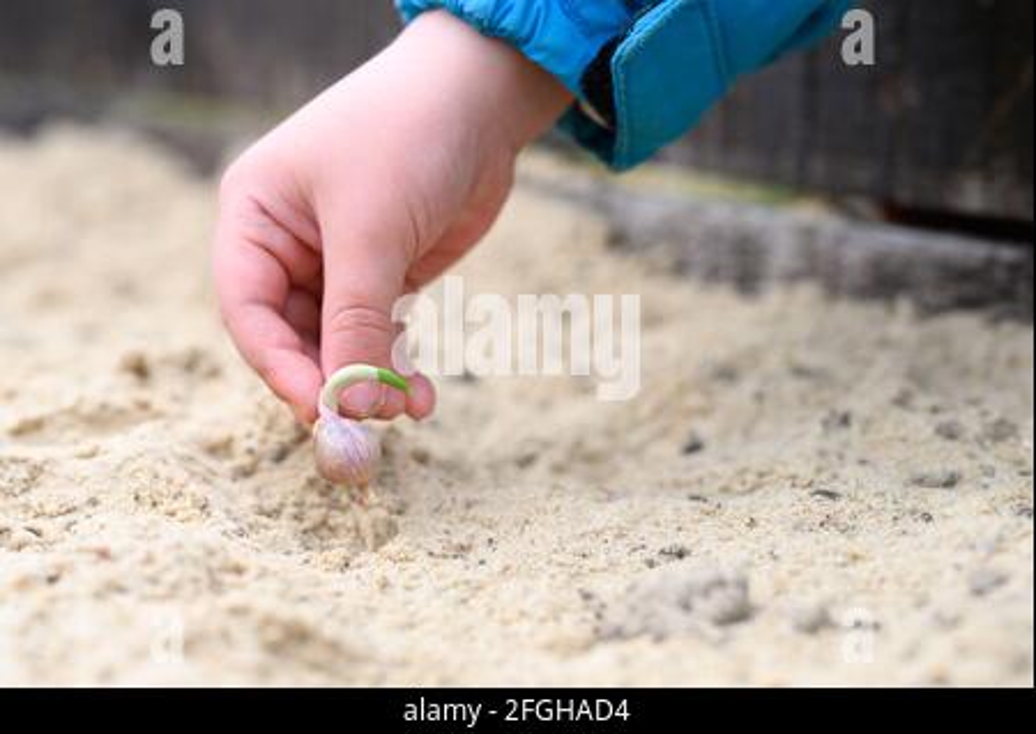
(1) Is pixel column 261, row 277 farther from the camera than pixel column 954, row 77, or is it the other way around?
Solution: Pixel column 954, row 77
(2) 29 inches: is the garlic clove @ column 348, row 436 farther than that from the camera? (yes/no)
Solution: No
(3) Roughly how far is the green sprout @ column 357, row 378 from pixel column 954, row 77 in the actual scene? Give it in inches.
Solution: 11.5 inches
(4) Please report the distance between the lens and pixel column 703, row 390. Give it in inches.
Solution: 26.6 inches
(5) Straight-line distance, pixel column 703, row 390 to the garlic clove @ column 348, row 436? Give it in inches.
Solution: 7.2 inches
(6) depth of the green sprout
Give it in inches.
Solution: 20.9 inches
